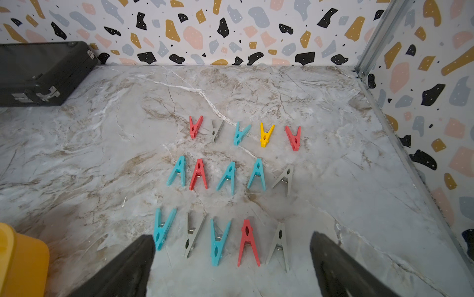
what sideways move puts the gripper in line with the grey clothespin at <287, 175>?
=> right by 3.5 in
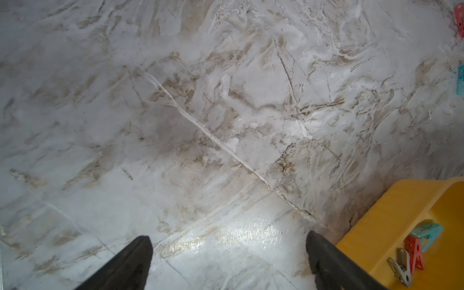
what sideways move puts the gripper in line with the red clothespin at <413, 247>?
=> right by 11.5 in
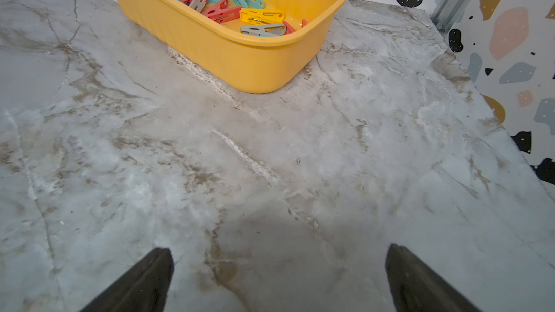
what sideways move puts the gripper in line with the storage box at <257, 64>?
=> left by 0.8 in
